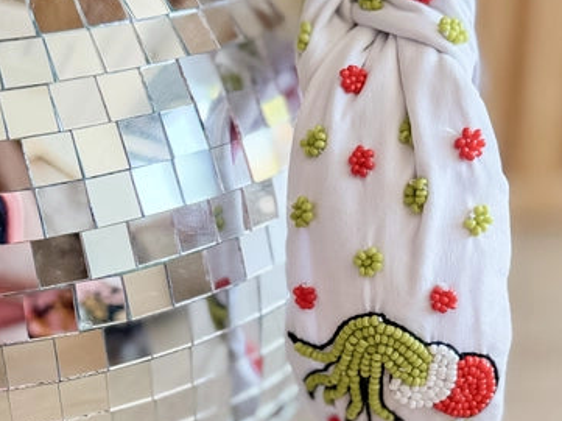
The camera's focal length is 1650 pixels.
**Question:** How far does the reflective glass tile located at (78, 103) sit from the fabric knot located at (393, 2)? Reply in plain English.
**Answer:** ~7.6cm

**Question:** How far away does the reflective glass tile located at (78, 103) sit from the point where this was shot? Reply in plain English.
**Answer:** About 36.7cm.

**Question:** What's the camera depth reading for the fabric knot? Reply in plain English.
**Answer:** That's 38.2cm.

